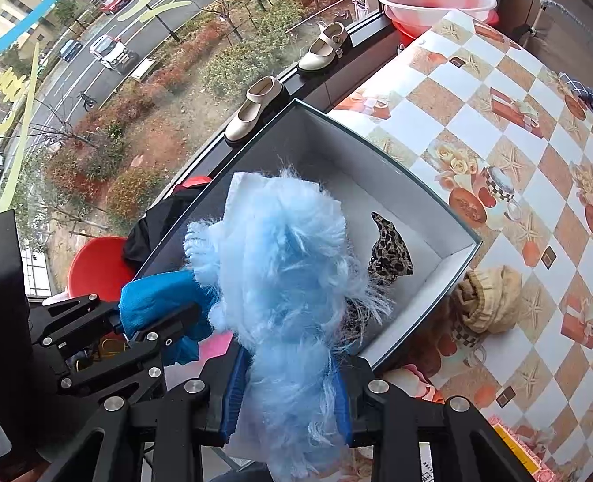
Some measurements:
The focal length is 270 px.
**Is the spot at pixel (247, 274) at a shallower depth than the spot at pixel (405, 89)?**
yes

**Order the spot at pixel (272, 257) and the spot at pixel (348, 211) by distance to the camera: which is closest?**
the spot at pixel (272, 257)

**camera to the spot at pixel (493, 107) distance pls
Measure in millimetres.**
approximately 274 mm

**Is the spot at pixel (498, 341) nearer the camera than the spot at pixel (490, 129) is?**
yes

